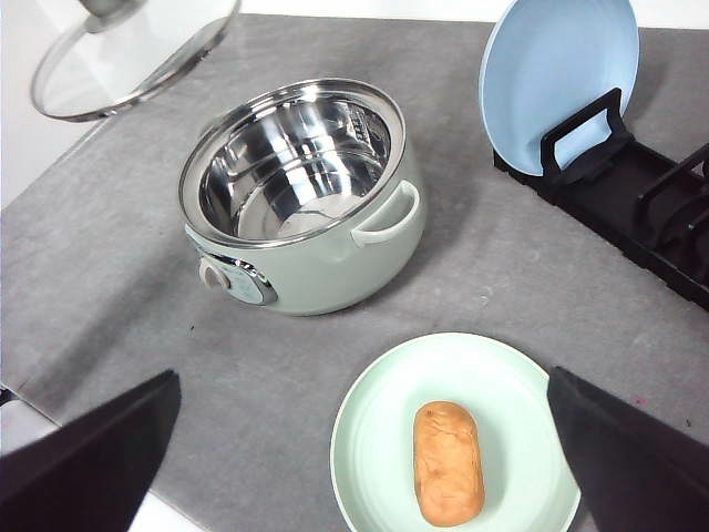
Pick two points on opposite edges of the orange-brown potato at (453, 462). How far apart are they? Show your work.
Real span ≈ 4.9 cm
Opposite edges: (415, 464), (480, 462)
Span in the image = sqrt((480 - 415)^2 + (464 - 462)^2) = 65 px
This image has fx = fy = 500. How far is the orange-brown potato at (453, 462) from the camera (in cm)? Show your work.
Depth = focal length * real span / span in the image = 500 * 4.9 / 65 = 37.7 cm
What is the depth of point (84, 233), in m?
0.72
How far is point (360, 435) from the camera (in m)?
0.44
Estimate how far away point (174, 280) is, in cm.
62.1
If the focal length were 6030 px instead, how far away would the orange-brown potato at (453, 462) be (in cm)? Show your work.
Depth = focal length * real span / span in the image = 6030 * 4.9 / 65 = 454.6 cm
